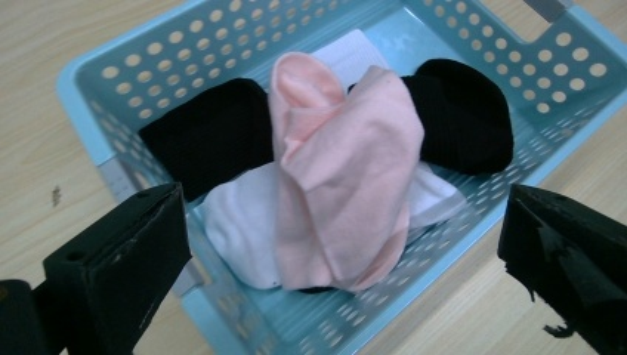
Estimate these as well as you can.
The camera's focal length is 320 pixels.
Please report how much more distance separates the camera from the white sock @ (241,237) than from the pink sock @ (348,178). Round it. 0.05 meters.
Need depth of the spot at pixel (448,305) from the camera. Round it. 0.23 meters.
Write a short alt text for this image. A robot gripper hovers over a basket holding small pieces of soft clothing.
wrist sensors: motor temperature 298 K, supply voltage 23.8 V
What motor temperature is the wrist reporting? 298 K
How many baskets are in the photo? Just one
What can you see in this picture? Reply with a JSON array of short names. ["plastic basket", "pink fabric item", "white fabric items", "black fabric items", "wooden surface", "black gripper fingers"]
